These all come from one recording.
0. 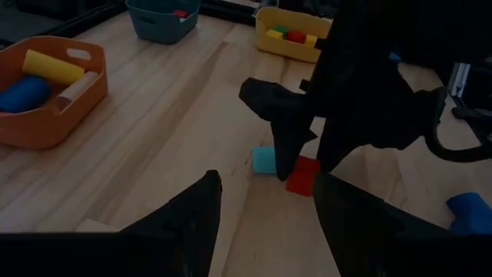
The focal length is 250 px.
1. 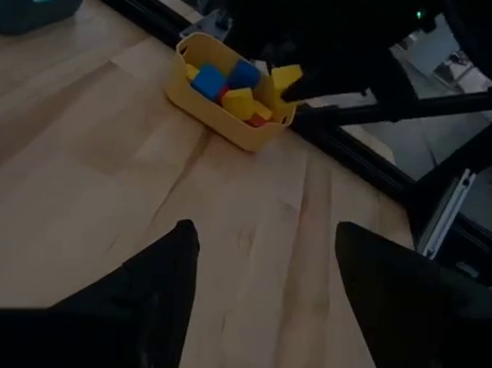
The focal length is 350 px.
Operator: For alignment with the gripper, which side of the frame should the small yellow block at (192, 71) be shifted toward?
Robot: right
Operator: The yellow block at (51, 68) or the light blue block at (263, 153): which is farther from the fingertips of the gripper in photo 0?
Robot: the yellow block
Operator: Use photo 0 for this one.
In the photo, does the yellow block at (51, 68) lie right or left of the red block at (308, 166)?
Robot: left
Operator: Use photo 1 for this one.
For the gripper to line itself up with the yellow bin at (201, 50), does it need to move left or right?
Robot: left
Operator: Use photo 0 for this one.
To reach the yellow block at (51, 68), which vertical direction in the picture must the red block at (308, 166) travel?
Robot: up
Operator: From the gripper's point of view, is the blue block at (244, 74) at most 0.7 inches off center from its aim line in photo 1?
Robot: no
